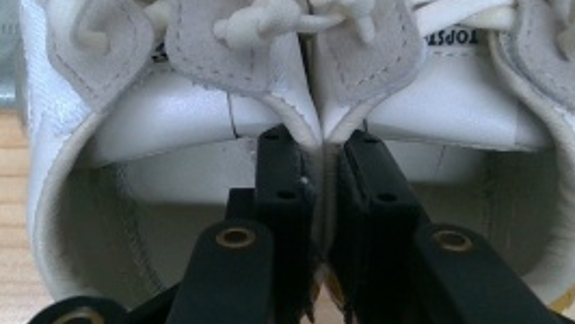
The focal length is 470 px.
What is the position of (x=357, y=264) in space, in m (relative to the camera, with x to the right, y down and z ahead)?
(0.011, 0.017, 0.077)

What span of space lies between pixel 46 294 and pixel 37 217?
0.09 metres

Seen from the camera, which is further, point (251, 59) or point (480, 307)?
point (251, 59)

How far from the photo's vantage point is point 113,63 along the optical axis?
8.1cm

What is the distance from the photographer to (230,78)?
0.08 meters

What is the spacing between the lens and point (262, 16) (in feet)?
0.26

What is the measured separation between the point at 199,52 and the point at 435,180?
8.8 centimetres

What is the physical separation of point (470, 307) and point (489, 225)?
0.273 ft

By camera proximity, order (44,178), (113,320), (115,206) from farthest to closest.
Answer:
(115,206)
(44,178)
(113,320)

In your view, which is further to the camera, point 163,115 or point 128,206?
point 128,206

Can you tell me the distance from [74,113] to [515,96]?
82mm

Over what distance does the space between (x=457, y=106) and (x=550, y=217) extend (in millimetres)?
31

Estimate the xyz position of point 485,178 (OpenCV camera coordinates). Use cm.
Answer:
(5.6, 0.5, 13.5)

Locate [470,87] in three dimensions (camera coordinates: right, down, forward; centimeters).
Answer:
(3.5, -1.4, 9.1)

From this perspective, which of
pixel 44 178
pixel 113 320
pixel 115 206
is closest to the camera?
pixel 113 320

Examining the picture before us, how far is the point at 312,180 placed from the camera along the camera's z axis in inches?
3.70

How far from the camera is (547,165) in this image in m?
0.10

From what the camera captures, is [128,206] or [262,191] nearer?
[262,191]

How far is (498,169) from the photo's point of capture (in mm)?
126

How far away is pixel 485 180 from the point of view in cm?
13.5

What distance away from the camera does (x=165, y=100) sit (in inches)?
3.39

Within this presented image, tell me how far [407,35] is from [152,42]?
45 mm

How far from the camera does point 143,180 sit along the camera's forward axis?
0.396 ft
